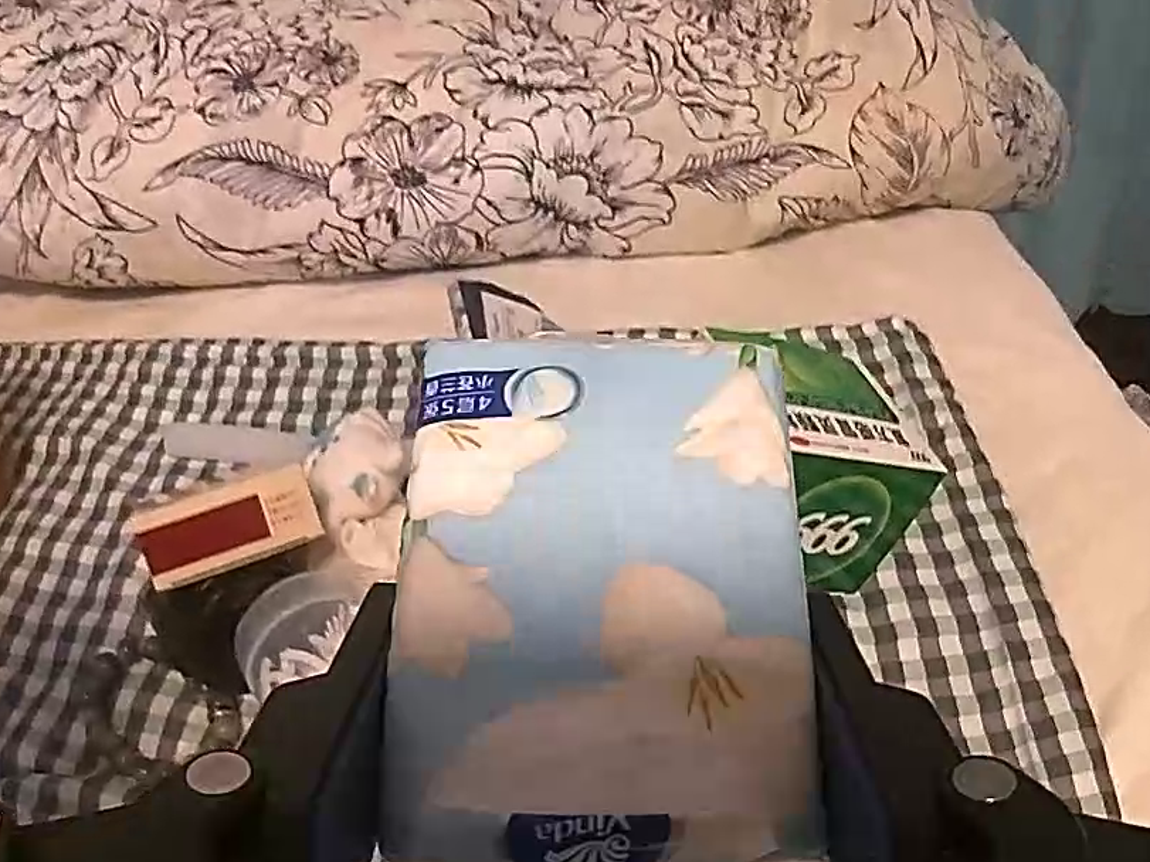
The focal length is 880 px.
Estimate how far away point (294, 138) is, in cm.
56.4
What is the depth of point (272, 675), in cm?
30.8
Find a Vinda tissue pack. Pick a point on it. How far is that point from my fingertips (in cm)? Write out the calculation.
Where the fingertips would meet: at (609, 624), depth ≈ 12.9 cm
Vinda tissue pack: at (603, 591), depth ≈ 10.2 cm
Forward = object depth − fingertip depth = 10.2 − 12.9 = -2.7 cm
Right of the fingertips ≈ -0.1 cm
Down from the fingertips ≈ -1.2 cm
Distance = √(forward² + right² + down²) = √((-2.7)² + (-0.1)² + (-1.2)²) = 3.0 cm
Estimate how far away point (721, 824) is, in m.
0.087
